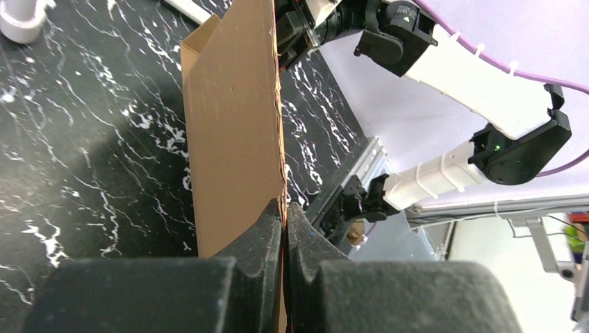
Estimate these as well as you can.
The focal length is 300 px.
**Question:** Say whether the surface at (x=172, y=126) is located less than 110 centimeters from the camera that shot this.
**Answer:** Yes.

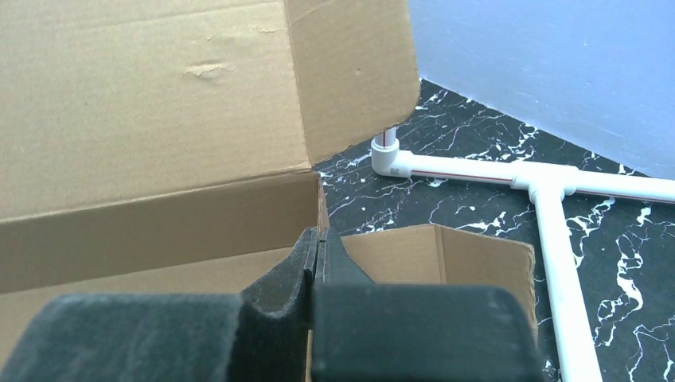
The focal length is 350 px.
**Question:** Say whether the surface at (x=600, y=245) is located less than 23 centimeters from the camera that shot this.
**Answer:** No.

